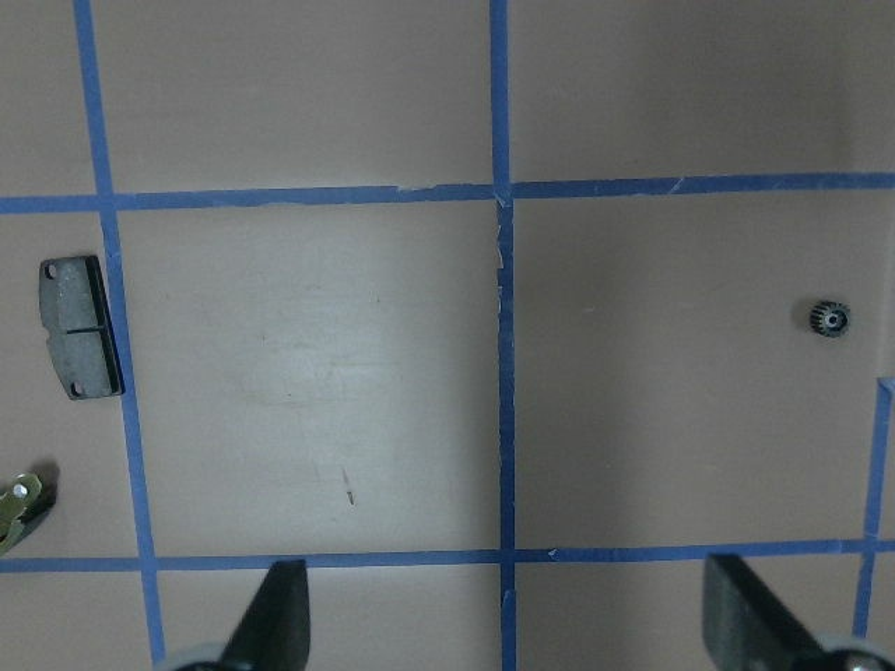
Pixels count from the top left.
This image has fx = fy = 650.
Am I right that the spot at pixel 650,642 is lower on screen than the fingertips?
Yes.

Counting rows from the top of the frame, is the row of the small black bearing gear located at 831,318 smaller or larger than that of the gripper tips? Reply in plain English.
The row number is smaller for the small black bearing gear located at 831,318.

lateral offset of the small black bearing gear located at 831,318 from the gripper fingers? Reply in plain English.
Measured left/right from the fingertips, the small black bearing gear located at 831,318 sits 22.1 cm right.

